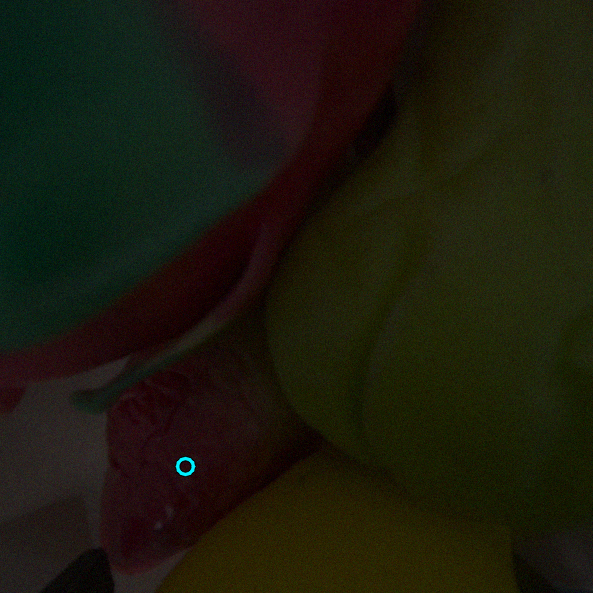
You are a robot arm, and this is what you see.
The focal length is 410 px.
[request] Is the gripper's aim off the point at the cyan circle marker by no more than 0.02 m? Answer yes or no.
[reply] No.
